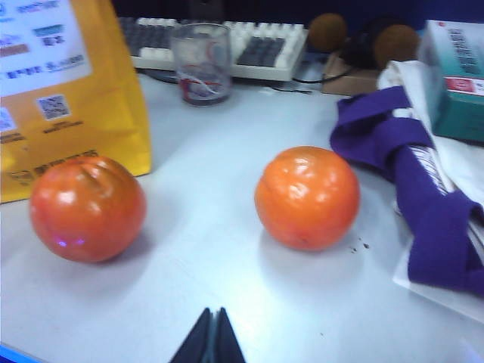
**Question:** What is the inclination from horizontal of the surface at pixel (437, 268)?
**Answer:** 79°.

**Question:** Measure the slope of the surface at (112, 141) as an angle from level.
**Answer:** 82°.

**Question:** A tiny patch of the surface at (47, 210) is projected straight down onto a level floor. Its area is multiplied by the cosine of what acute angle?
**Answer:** 54°.

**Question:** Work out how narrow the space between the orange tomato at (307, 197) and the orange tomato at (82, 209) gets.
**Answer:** 8 centimeters.

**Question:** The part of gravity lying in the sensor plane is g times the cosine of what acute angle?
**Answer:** 38°.

